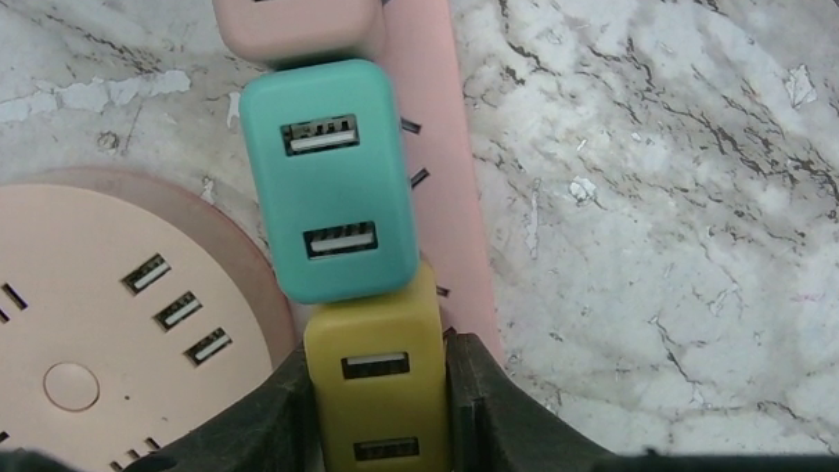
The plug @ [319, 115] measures 1 in across.
